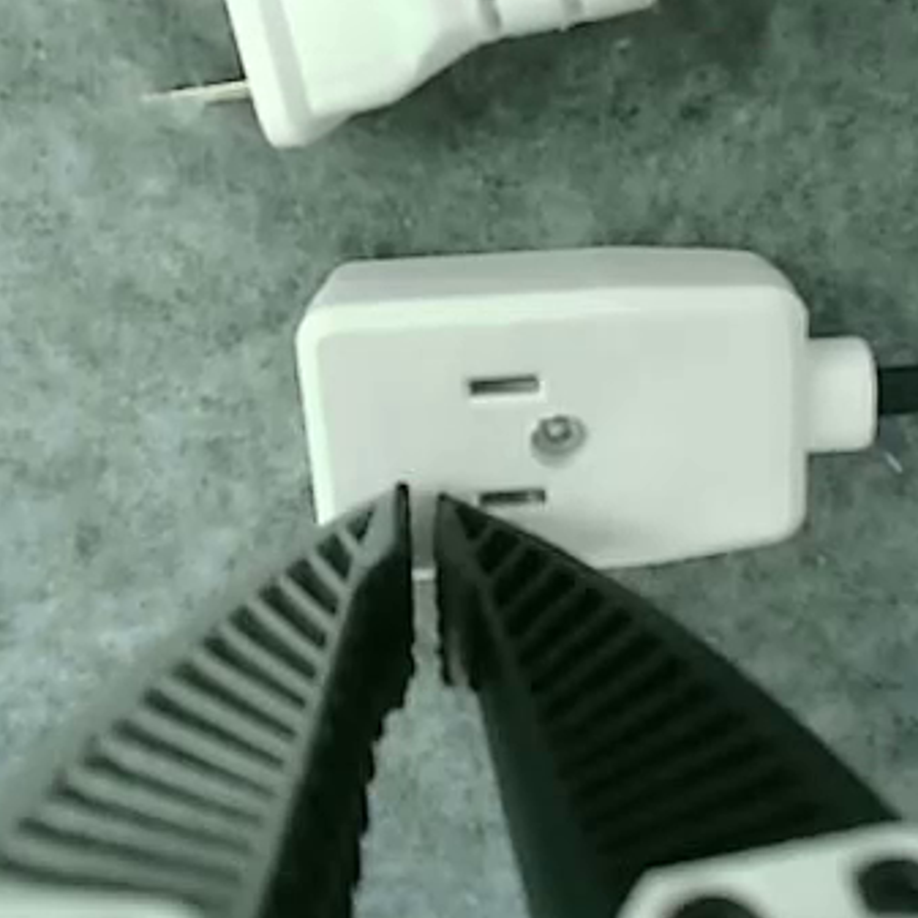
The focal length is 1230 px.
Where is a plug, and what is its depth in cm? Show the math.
Pixel: (627, 399)
Endpoints: (306, 421), (875, 394)
Span in pixels = √((875 - 306)² + (421 - 394)²) = 570 px
Real span ≈ 5.7 cm
Depth = focal length · real span / span in pixels = 1230 · 5.7 / 570 = 12.3 cm
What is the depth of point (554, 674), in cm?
9.8
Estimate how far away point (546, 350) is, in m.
0.118
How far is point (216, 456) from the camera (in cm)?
14.0
